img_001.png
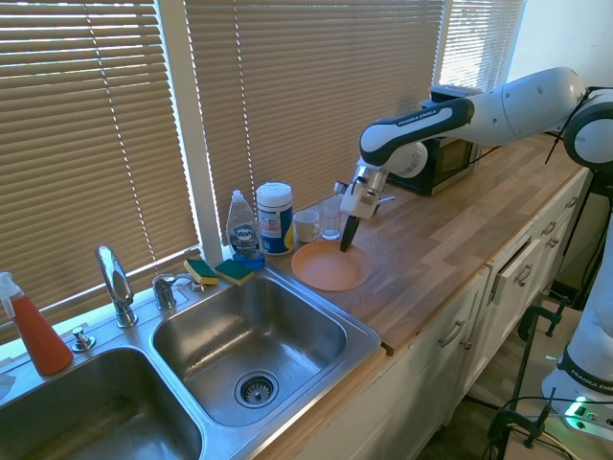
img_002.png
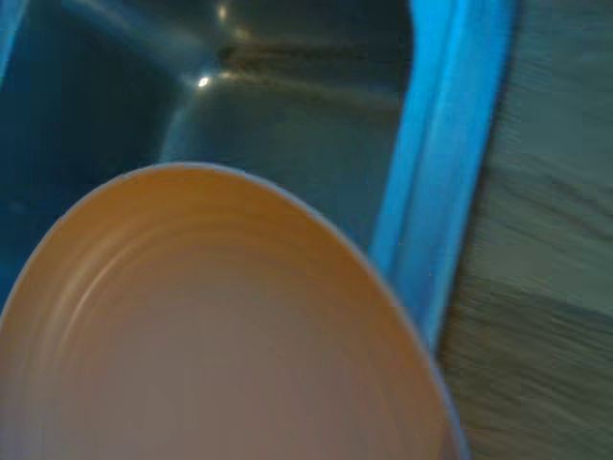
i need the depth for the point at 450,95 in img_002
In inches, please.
about 10.7 inches
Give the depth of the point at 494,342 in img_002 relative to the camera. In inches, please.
about 9.9 inches
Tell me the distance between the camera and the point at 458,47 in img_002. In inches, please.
about 10.8 inches
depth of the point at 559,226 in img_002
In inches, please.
about 9.6 inches
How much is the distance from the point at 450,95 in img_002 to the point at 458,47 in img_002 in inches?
about 0.9 inches
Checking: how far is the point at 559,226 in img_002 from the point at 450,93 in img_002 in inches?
about 3.1 inches
